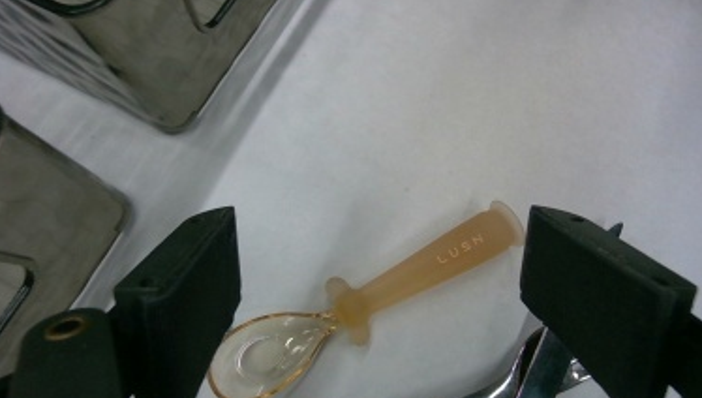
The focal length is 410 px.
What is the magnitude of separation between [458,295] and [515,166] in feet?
0.21

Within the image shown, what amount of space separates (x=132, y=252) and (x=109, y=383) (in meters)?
0.13

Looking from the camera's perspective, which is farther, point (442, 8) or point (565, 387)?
point (442, 8)

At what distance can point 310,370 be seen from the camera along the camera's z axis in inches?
6.09

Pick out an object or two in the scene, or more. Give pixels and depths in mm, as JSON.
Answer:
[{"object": "orange translucent spoon", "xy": [393, 290], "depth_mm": 158}]

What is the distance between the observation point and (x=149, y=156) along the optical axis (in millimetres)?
176

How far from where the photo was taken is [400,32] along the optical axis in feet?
0.67

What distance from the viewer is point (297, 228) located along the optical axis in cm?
17.1

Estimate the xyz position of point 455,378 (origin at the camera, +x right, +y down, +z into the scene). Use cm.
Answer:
(4.0, 6.9, 15.7)

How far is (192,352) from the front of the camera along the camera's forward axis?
0.241 feet

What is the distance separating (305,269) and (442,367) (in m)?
0.07

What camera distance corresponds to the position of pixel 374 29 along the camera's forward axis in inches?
7.98

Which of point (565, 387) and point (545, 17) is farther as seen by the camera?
point (545, 17)

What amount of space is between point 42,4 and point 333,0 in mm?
132

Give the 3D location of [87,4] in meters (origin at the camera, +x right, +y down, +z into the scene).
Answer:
(-0.070, -0.052, 0.107)

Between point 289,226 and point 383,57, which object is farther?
point 383,57

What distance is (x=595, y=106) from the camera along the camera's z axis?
19.6 centimetres

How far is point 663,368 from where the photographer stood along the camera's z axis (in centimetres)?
6.7
